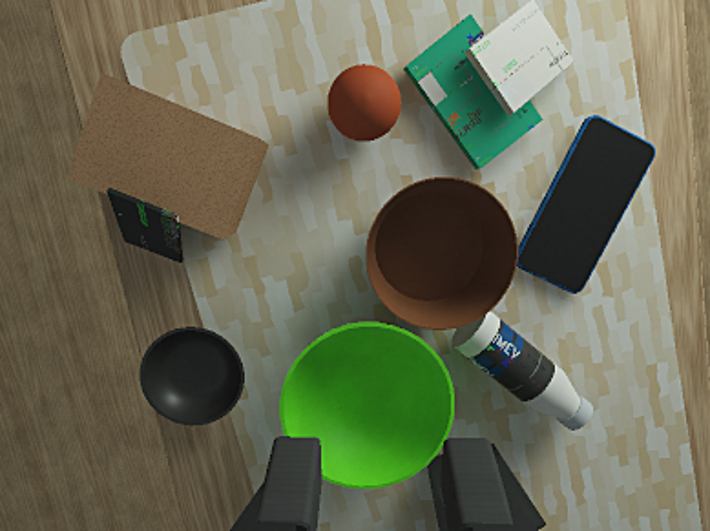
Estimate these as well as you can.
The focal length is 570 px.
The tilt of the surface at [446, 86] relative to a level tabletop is 0°.
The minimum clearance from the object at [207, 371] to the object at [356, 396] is 4 centimetres.
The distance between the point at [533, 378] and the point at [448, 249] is 13 centimetres.
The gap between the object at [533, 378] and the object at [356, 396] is 2 centimetres.
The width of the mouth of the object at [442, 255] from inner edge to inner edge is 12 centimetres.
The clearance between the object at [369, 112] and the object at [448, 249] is 4 centimetres.
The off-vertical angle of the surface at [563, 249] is 90°.
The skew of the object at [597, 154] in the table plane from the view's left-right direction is 65°.
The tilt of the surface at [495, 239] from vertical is 12°.
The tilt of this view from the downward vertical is 9°.
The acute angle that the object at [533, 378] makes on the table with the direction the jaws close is 39°.
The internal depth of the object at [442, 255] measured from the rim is 5 centimetres.
